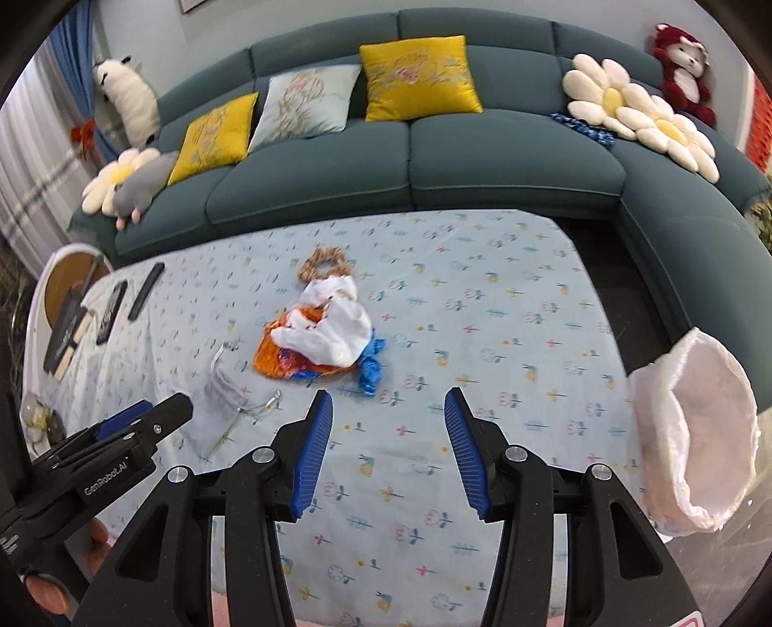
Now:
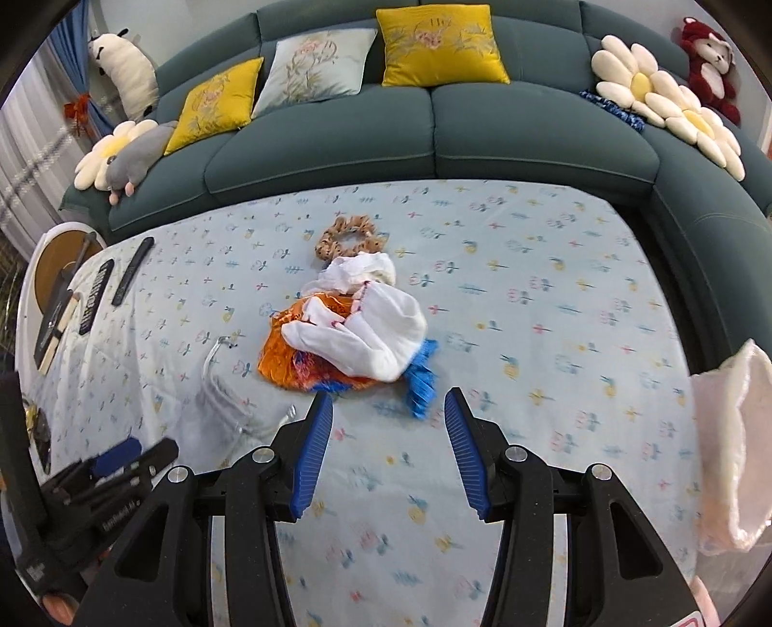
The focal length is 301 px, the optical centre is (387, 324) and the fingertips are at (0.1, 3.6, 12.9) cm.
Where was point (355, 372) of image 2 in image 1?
[321, 361]
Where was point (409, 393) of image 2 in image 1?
[361, 377]
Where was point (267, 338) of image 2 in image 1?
[260, 342]
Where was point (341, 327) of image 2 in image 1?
[313, 329]
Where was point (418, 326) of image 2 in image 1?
[365, 327]
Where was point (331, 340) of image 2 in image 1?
[305, 339]
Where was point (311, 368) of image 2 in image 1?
[292, 361]
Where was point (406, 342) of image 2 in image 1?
[358, 339]
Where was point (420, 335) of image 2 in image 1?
[367, 333]
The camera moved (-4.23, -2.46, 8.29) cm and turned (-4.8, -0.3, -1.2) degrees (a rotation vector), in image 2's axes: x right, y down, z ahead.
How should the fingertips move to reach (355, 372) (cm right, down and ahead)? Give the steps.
In image 1: (321, 361)
Lens distortion: small
Corrected for the turn = (321, 361) rotated by (4.8, 0.3, 1.2) degrees = (323, 334)
Shift in y = 334 - 372 = -38 px
Pixels from centre = 334 - 324 = 10 px
Depth = (focal length * move down - pixels from centre * move ahead) / shift = (301 * (-2.46) - 10 * 8.29) / (-38) = (-740.46 - 82.9) / (-38) = -823.36 / (-38) = 21.7 cm
Right of the camera = (x - centre x) * depth / focal length = (355 - 387) * 21.7 / 301 = -2.3 cm
Down from the camera = (y - centre y) * depth / focal length = (372 - 324) * 21.7 / 301 = 3.5 cm
From the fingertips = (right, down, depth) - fingertips = (-2.3, 3.5, 21.7) - (0.1, 3.6, 12.9) = (-2.4, -0.1, 8.8) cm
If I closed now, would that point be between the fingertips? no
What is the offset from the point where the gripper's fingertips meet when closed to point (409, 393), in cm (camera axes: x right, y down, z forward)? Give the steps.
In image 1: (361, 377)
Lens distortion: small
Corrected for the turn = (361, 377) rotated by (4.8, 0.3, 1.2) degrees = (362, 351)
Shift in x = 362 - 409 = -47 px
Pixels from centre = 362 - 387 = -25 px
Depth = (focal length * move right - pixels from centre * move ahead) / shift = (301 * (-4.23) - (-25) * 8.29) / (-47) = (-1273.23 - (-207.25)) / (-47) = -1065.98 / (-47) = 22.7 cm
Right of the camera = (x - centre x) * depth / focal length = (409 - 387) * 22.7 / 301 = 1.7 cm
Down from the camera = (y - centre y) * depth / focal length = (393 - 324) * 22.7 / 301 = 5.2 cm
From the fingertips = (right, down, depth) - fingertips = (1.7, 5.2, 22.7) - (0.1, 3.6, 12.9) = (1.6, 1.6, 9.8) cm
If I closed now, would that point be between the fingertips? no
